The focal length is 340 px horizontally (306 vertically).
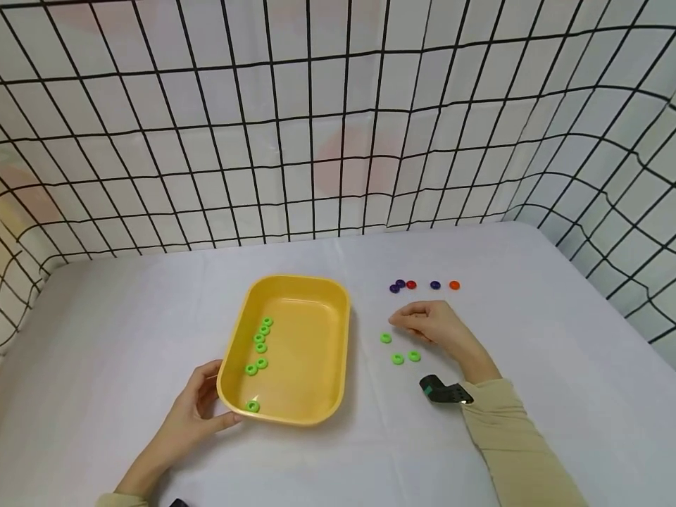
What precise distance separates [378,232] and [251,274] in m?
0.28

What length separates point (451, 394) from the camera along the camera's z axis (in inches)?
18.08

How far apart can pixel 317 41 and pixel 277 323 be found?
456mm

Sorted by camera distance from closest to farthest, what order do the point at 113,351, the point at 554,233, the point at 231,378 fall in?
the point at 231,378, the point at 113,351, the point at 554,233

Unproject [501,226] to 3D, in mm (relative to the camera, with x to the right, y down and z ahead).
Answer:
(338, -63, 774)

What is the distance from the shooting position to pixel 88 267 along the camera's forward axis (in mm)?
619

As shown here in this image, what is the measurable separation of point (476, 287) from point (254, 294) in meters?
0.39

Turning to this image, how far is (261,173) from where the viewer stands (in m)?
0.58

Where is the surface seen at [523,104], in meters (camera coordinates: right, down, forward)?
(0.287, -0.258, 0.583)

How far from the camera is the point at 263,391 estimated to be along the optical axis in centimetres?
47.9

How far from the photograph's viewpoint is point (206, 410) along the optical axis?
44.2 cm

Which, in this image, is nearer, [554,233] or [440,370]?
[440,370]

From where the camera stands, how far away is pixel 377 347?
0.54 m

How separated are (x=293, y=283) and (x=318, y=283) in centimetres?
3.9

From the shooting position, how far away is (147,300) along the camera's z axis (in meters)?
0.57

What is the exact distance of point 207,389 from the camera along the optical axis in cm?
45.0

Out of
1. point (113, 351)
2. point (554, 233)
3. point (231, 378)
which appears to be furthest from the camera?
point (554, 233)

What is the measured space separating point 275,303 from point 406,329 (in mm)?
216

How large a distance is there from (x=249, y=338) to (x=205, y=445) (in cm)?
16.5

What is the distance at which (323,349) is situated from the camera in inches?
20.66

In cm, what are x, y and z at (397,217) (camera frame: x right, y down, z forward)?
(11.8, -8.0, 71.2)

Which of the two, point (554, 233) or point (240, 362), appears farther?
point (554, 233)
